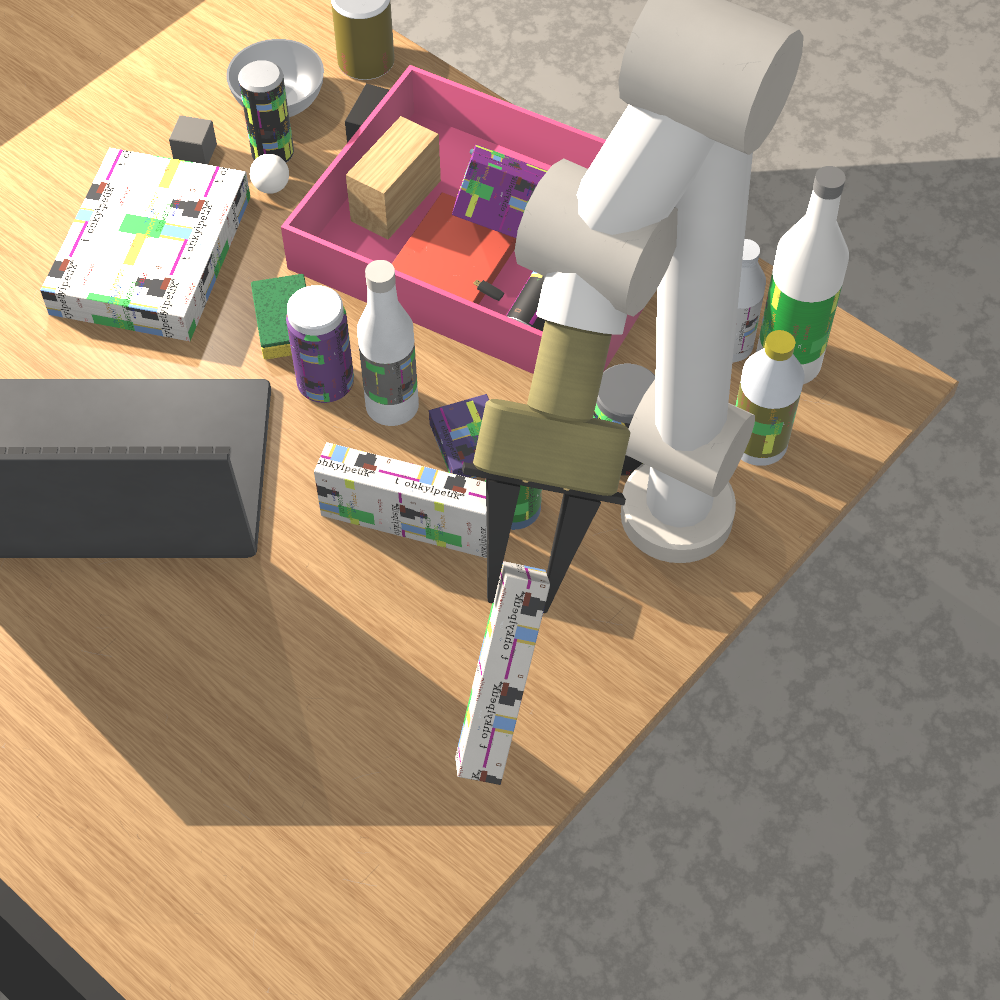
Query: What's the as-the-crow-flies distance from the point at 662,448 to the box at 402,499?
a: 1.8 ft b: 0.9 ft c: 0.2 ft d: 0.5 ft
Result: b
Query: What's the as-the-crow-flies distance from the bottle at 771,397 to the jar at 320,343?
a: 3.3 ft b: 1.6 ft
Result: b
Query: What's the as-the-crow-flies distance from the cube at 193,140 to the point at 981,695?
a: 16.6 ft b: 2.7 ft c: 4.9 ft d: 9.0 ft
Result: c
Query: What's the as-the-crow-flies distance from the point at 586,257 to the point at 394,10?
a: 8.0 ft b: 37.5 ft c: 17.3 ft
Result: a
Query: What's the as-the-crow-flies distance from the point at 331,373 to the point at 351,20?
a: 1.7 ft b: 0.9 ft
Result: a
